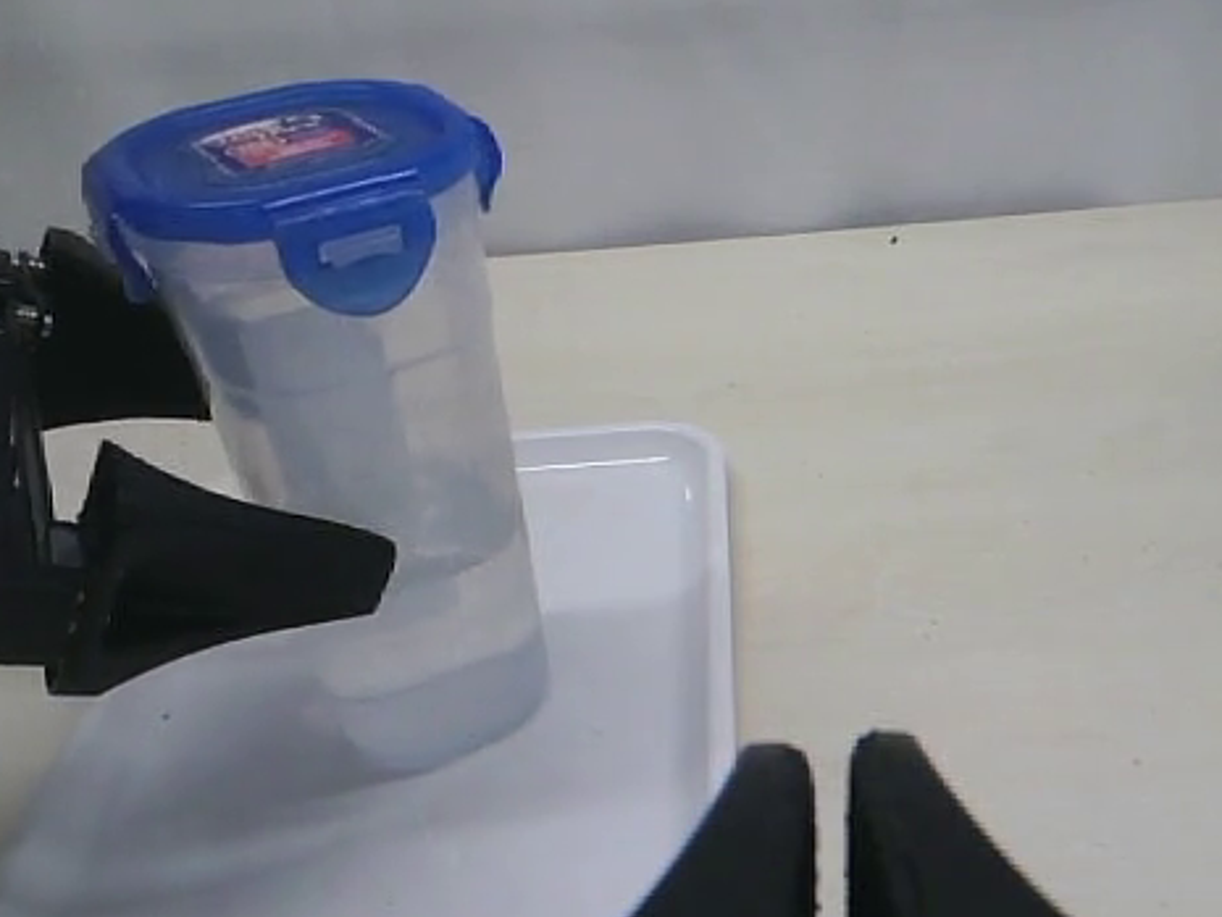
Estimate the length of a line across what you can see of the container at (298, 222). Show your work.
Actual size ≈ 19.1 cm
Opposite edges: (252, 96), (535, 709)
Size in pixels = √((535 - 252)² + (709 - 96)²) = 675 px
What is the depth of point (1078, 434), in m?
0.521
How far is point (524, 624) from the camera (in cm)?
39.2
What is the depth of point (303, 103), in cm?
32.2
